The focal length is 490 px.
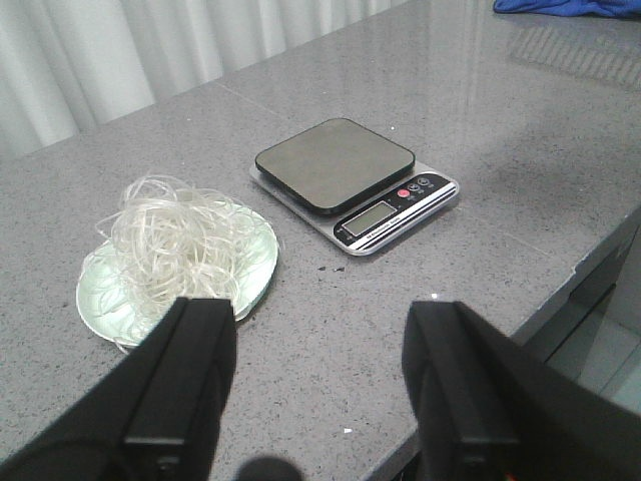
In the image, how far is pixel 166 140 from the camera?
2.245ft

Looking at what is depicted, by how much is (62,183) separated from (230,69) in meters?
0.36

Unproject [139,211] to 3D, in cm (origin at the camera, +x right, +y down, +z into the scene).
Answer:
(-14.8, -0.5, 40.3)

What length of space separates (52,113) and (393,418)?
62.8 centimetres

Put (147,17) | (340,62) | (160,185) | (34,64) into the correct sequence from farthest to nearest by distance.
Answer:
1. (340,62)
2. (147,17)
3. (34,64)
4. (160,185)

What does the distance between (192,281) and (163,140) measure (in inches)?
13.46

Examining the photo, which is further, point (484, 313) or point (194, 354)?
point (484, 313)

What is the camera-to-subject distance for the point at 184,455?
73 mm

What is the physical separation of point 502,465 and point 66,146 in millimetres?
751

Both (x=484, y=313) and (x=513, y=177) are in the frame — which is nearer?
(x=484, y=313)

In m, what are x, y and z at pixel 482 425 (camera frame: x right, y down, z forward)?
(0.026, 0.033, 0.079)

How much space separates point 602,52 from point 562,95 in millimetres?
164

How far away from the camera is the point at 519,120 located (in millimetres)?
625

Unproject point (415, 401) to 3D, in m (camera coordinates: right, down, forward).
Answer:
(0.020, 0.038, 0.104)

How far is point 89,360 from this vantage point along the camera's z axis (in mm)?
407

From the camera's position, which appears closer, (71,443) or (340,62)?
(71,443)

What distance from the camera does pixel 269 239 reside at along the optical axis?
467 mm

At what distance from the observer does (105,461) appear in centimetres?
6.5

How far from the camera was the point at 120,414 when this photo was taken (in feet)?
0.24

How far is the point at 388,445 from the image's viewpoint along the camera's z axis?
12.85 inches

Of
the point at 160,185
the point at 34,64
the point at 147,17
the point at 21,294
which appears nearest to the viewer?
the point at 160,185

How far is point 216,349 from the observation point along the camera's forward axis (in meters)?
0.10

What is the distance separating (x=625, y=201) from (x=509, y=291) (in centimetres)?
17.5
